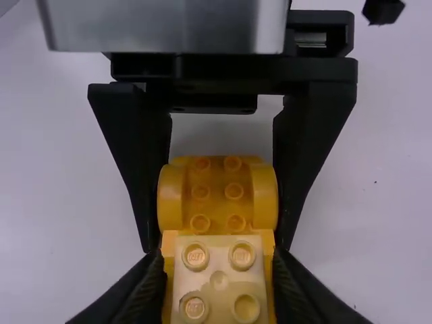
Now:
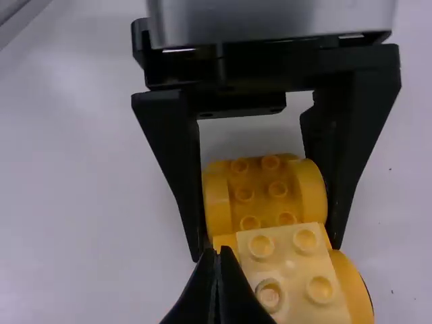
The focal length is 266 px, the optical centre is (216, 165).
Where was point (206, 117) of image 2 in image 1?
[179, 111]
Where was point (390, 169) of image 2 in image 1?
[364, 175]
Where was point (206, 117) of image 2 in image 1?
[178, 111]
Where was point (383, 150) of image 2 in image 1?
[360, 155]
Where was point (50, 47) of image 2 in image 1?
hidden
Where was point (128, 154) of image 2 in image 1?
hidden
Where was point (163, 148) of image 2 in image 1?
moved
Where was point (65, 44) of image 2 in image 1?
hidden
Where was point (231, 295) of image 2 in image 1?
on the gripper
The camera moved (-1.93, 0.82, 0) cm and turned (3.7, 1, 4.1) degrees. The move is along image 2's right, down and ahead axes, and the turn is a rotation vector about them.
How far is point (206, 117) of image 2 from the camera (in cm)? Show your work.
Same point in image 1: (179, 111)
Lens distortion: small
Without the rotation = (179, 111) rotated by (-3.7, -1, -4.1) degrees = (172, 131)
Parallax in x = 172 − 206 = -34 px
Pixels from centre = 172 − 216 = -44 px
Depth = (focal length × move right − pixels from centre × move ahead) ÷ parallax = (266 × (-1.93) − (-44) × 0) ÷ (-34) = (-513.38 − 0) ÷ (-34) = -513.38 ÷ (-34) = 15.1 cm
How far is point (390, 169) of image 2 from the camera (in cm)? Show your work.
Same point in image 1: (364, 175)
Lens distortion: small
Without the rotation = (364, 175) rotated by (-3.7, -1, -4.1) degrees = (359, 182)
Parallax in x = 359 − 390 = -31 px
Pixels from centre = 359 − 216 = 143 px
Depth = (focal length × move right − pixels from centre × move ahead) ÷ parallax = (266 × (-1.93) − 143 × 0) ÷ (-31) = (-513.38 − 0) ÷ (-31) = -513.38 ÷ (-31) = 16.6 cm
